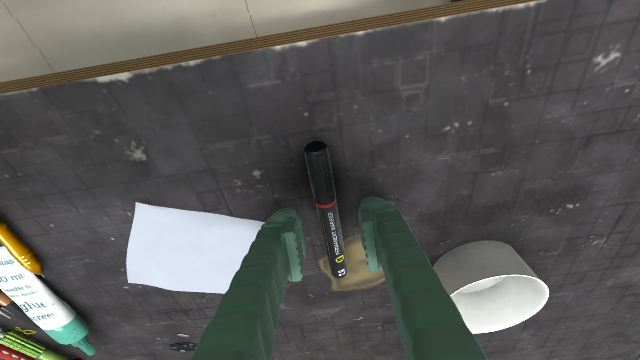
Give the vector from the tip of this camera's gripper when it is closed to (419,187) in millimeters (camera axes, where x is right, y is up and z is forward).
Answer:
(67, 32, 16)

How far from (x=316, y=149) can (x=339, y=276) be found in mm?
132

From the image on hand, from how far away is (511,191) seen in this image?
252 mm

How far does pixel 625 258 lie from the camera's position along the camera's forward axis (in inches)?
12.31

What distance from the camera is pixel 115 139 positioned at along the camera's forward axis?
0.690 feet

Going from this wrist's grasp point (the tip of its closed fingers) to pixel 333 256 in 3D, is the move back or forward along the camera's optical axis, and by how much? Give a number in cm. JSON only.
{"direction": "forward", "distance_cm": 3.9}

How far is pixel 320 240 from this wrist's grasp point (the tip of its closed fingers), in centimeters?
5.1

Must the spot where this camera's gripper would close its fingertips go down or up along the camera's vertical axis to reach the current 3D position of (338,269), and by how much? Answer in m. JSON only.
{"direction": "down", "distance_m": 0.040}

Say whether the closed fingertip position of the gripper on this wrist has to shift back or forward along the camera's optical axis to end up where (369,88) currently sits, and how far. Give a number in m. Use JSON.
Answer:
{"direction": "back", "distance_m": 0.035}

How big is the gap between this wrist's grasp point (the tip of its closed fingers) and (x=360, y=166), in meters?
0.05

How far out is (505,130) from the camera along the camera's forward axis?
0.22 m

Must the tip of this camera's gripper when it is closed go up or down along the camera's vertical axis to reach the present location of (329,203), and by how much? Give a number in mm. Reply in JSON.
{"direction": "up", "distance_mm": 21}

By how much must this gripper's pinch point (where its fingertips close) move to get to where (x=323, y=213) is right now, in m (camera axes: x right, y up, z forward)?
(-0.006, 0.013, 0.008)

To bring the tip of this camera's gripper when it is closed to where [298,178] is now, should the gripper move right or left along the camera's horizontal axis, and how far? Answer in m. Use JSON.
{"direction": "left", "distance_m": 0.024}

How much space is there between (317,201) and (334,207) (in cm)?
1.4

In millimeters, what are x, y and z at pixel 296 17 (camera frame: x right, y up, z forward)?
(-64, 439, 882)

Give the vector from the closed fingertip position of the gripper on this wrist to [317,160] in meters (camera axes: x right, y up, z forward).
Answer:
(-0.010, 0.050, -0.022)

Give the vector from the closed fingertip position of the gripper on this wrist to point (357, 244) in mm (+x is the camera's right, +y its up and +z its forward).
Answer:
(24, -19, 53)

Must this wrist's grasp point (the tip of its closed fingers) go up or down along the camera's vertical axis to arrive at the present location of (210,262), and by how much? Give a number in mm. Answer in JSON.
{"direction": "down", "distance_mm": 36}
